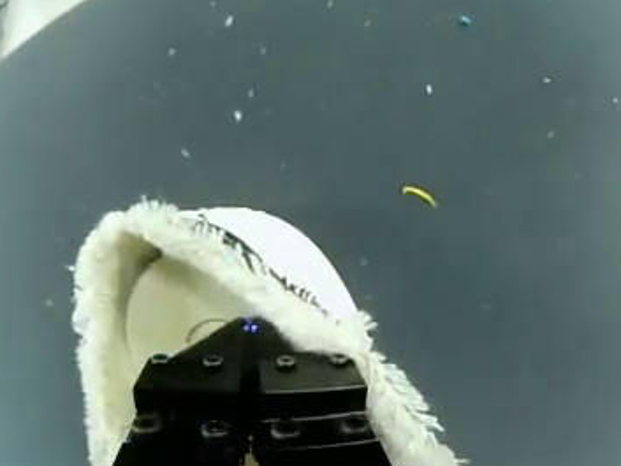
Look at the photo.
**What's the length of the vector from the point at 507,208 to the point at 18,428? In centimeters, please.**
27.2 cm

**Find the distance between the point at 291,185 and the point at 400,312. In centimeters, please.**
5.8 cm

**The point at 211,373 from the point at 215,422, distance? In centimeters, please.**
1.3 cm

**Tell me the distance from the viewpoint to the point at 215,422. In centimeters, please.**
7.3 cm

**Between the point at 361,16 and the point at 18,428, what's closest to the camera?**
The point at 361,16

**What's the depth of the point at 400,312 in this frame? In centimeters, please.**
12.3 cm

